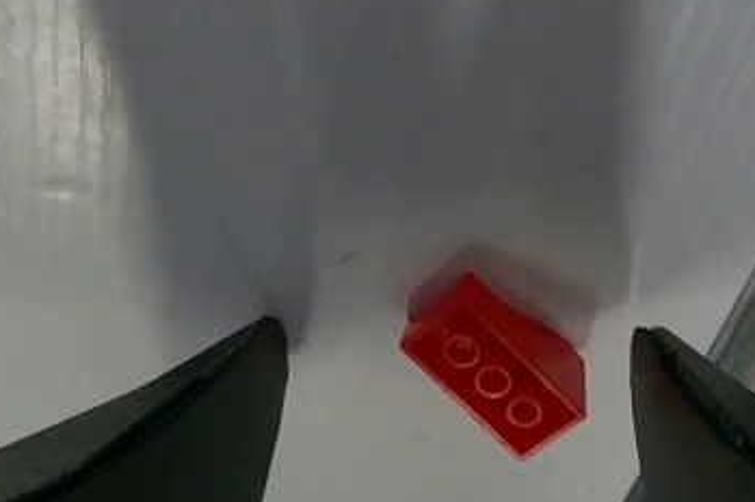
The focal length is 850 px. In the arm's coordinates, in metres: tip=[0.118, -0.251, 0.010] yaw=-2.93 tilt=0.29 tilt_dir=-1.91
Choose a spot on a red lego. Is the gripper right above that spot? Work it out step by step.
Red lego: at (498, 362)
Where the gripper would land: (454, 339)
Gap right in the picture ≈ 0.007 m
Gap up in the picture ≈ -0.001 m
Picture right, in the arm's axes = (cos(yaw), sin(yaw)) = (cos(-2.93), sin(-2.93)) = (-0.978, -0.210)
Picture up, in the arm's axes = (-sin(yaw), cos(yaw)) = (0.210, -0.978)
Move = gap right × picture right + gap up × picture up = 0.007 × (-0.978, -0.210) + (-0.001) × (0.210, -0.978) = (-0.007, 0.000) m
Target = tip + move = (0.118, -0.251) + (-0.007, 0.000) = (0.111, -0.251) m
Length of the move = √((-0.007)² + 0.000²) = 0.007 m
Lined up (within 0.02 m)? 0.007 < 0.02, so yes
